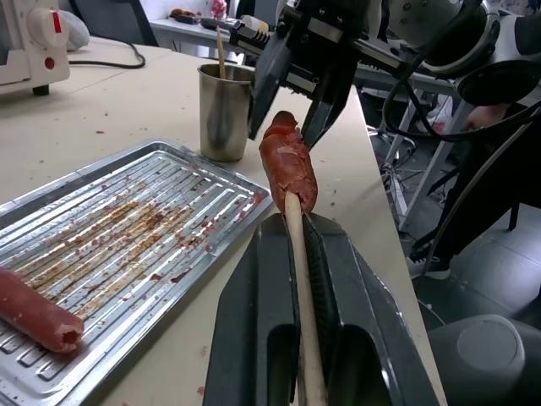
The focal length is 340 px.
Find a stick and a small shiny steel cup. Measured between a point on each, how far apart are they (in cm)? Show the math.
Stick: pixel (310, 357), depth ~ 6.5 cm
Small shiny steel cup: pixel (224, 99), depth ~ 31.7 cm
Gap across the image ~ 14.1 cm
Depth gap = 31.7 - 6.5 = 25.2 cm
Straight-line distance = sqrt(gap across the image**2 + depth gap**2) = sqrt(14.1**2 + 25.2**2) = 28.9 cm
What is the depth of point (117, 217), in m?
0.24
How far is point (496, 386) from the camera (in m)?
0.31
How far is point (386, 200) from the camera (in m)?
0.34
